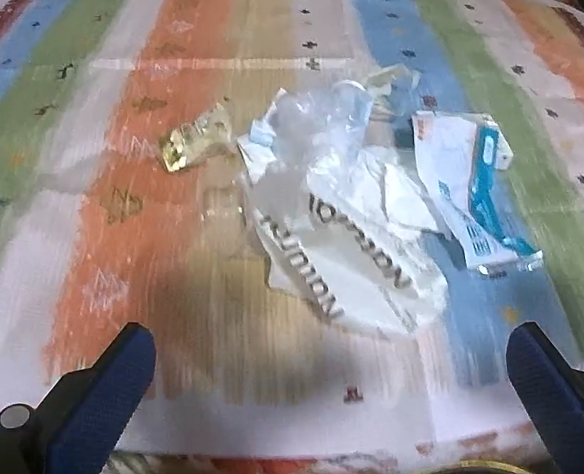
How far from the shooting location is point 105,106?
0.461 meters

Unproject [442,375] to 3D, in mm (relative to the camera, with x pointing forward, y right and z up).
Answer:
(298, 109, -105)

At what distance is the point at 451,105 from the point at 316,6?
29.6cm

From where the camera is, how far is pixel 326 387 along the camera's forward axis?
0.970 feet

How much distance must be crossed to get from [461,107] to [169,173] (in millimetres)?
359

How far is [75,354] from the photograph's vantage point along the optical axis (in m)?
0.295

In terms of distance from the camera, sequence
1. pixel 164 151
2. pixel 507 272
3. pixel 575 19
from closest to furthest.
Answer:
pixel 507 272
pixel 164 151
pixel 575 19

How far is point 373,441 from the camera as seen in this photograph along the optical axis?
27.5cm

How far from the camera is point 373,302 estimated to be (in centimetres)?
28.7

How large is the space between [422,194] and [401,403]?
0.186 metres

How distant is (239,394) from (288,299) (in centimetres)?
8.4

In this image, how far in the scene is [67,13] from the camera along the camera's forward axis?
602 millimetres

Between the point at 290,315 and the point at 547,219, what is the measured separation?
0.951 feet

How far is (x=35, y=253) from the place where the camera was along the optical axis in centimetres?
33.8

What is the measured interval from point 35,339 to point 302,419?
0.214m

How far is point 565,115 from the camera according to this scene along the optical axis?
520 millimetres

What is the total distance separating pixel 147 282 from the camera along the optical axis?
33.7 cm

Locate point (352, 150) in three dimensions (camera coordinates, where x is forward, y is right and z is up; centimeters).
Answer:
(37.8, 5.3, 7.7)

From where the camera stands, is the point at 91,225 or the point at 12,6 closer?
the point at 91,225

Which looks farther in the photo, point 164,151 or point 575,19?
point 575,19

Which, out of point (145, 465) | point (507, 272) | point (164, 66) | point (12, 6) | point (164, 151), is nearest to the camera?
point (145, 465)

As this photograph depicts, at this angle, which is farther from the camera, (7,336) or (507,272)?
(507,272)

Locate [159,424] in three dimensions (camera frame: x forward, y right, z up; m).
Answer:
(0.275, -0.094, -0.131)
